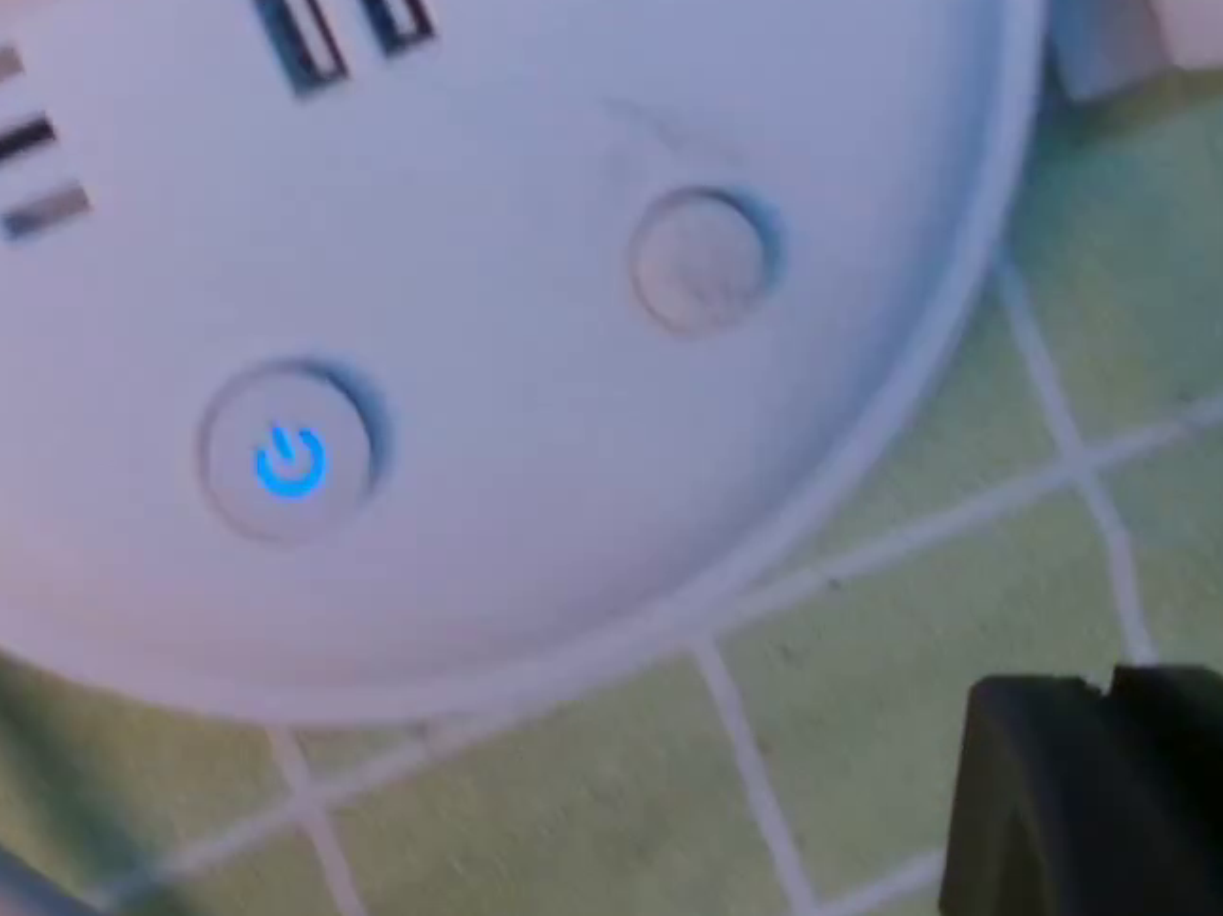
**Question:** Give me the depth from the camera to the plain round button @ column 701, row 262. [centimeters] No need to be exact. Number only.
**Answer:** 16

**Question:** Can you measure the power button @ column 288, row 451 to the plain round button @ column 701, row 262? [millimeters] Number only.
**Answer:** 42

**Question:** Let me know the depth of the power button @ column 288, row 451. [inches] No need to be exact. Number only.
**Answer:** 6

